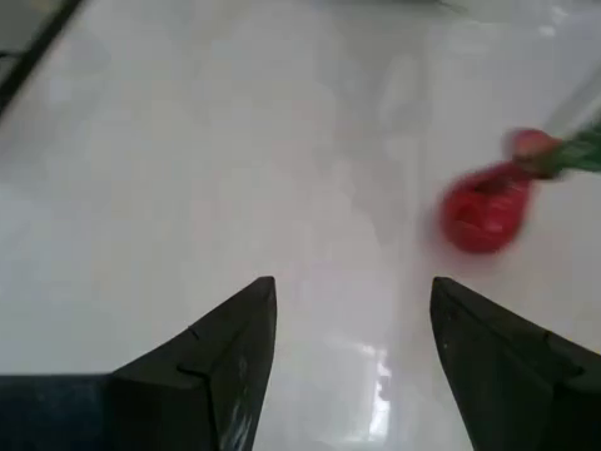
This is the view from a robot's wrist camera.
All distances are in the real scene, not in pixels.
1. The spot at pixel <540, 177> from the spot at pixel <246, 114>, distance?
26 centimetres
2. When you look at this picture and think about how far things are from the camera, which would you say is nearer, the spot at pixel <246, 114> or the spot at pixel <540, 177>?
the spot at pixel <540, 177>
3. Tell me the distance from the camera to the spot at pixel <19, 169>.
34 centimetres
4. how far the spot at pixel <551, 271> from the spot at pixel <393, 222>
14 centimetres
